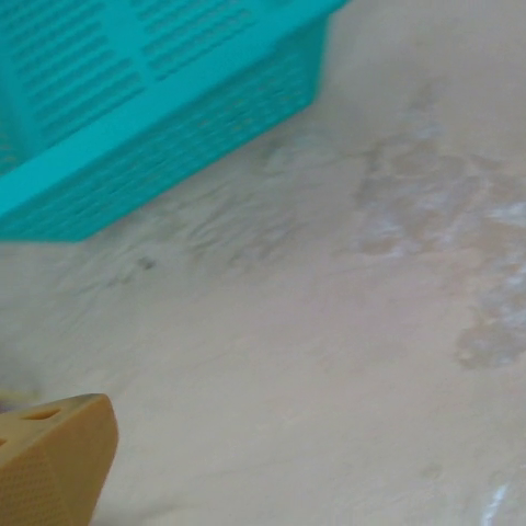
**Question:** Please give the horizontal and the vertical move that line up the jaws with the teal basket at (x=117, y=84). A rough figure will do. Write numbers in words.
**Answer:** Fifteen centimetres left, five centimetres up.

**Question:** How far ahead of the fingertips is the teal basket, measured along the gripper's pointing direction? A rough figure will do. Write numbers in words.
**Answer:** Twenty-six centimetres.

